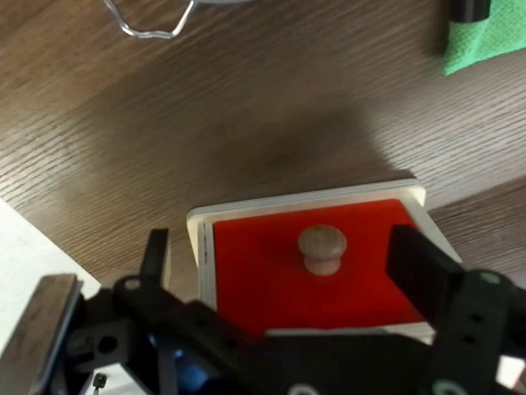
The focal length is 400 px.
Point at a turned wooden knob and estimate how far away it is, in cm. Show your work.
Position in the image: (320, 239)
Edge pixels: (322, 225), (322, 275)
Span in the image = 275 − 225 = 50 px
True span ≈ 2.5 cm
Depth = focal length × true span / span in the image = 400 × 2.5 / 50 = 20.0 cm
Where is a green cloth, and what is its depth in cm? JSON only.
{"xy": [522, 23], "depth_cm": 18.3}
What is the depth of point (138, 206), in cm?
26.6
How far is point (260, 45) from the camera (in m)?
0.200
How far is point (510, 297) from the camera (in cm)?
10.9
